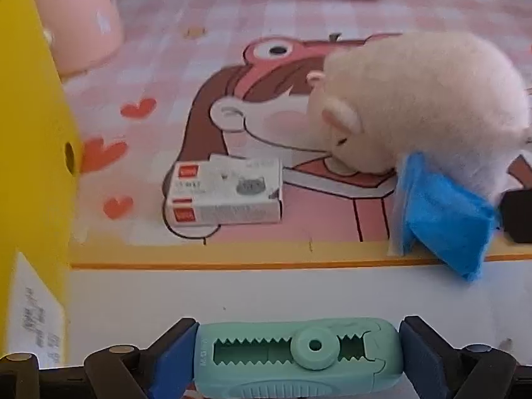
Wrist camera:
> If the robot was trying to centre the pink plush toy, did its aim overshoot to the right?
no
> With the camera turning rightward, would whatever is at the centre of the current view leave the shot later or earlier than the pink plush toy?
earlier
